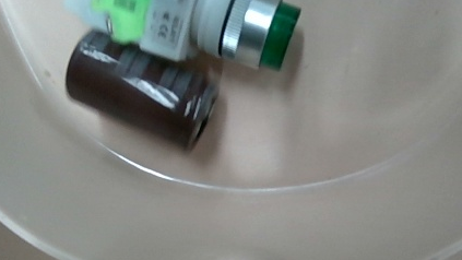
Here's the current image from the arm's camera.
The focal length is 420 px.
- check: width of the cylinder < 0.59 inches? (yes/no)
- no
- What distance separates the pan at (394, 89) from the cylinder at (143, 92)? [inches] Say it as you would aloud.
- four inches
